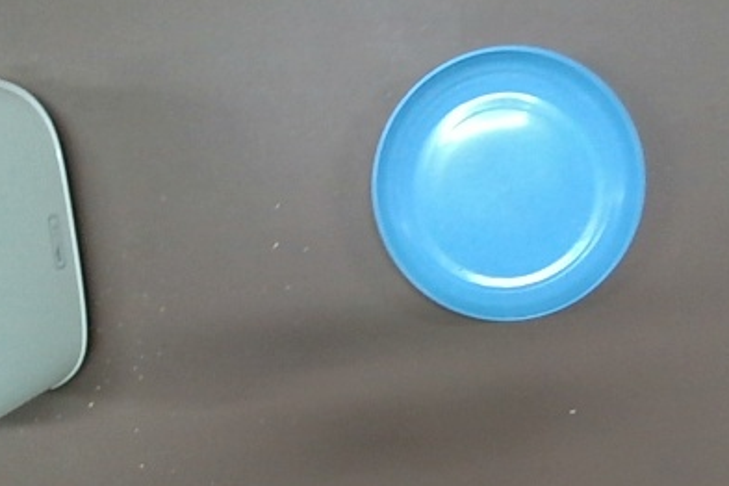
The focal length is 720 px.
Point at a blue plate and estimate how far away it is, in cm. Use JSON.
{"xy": [507, 167], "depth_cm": 53.7}
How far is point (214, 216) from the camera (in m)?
0.547
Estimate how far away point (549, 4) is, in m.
0.522
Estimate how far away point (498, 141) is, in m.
0.533
